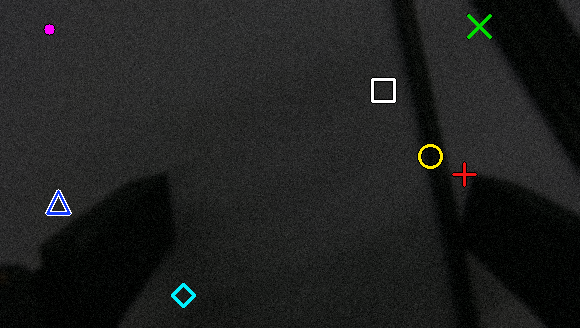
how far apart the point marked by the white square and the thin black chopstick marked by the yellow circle 2.8 centimetres.
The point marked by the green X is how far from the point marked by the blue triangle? 16.8 centimetres.
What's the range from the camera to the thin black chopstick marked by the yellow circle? 10.4 centimetres.
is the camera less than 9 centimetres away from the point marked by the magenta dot No.
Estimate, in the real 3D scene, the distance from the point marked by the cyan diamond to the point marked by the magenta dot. 11.4 centimetres.
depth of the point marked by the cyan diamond 10.1 centimetres.
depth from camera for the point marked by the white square 10.7 centimetres.
